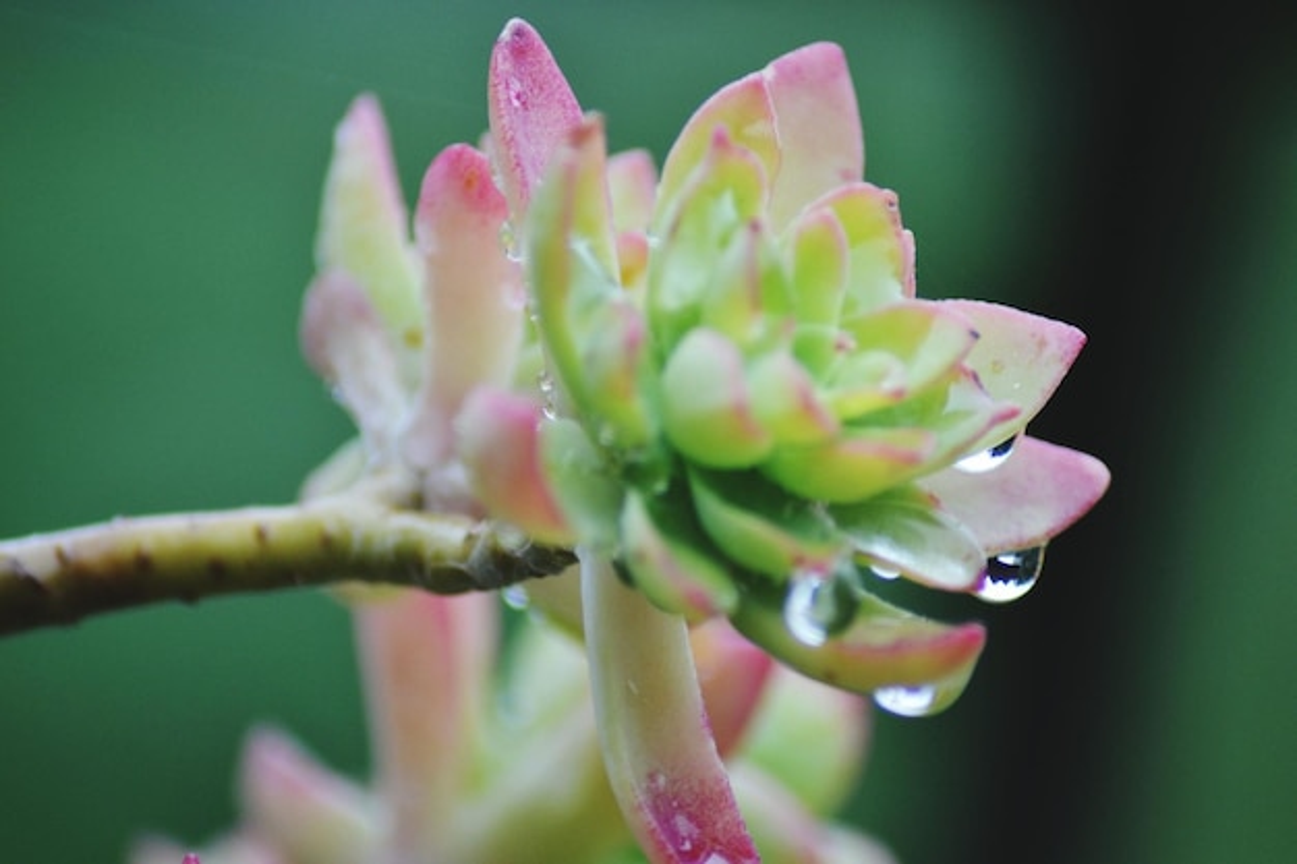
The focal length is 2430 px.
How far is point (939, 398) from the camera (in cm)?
14.6
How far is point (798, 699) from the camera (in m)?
0.219
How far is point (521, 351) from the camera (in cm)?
17.6
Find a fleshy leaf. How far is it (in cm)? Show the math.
Location: (463, 295)
Endpoints: (442, 461), (471, 150)
Apparent span = √((471 − 442)² + (461 − 150)²) = 312 px
Physical span ≈ 2.2 cm
Distance from the camera = focal length × physical span / apparent span = 2430 × 2.2 / 312 = 17.1 cm
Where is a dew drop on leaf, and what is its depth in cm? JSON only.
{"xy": [817, 606], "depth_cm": 14.1}
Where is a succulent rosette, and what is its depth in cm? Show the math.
Location: (775, 392)
Endpoints: (521, 75), (981, 647)
Apparent span = √((981 − 521)² + (647 − 75)²) = 734 px
Physical span ≈ 4.3 cm
Distance from the camera = focal length × physical span / apparent span = 2430 × 4.3 / 734 = 14.2 cm
